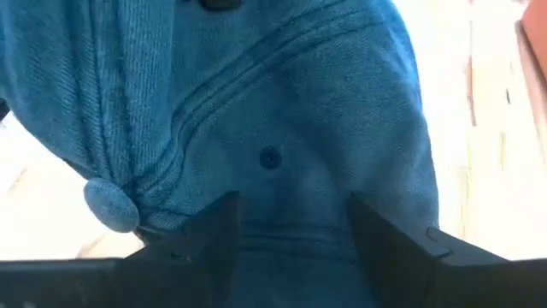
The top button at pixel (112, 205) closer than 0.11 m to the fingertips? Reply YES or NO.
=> YES
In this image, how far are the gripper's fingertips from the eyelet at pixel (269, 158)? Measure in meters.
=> I'd put it at 0.021 m.
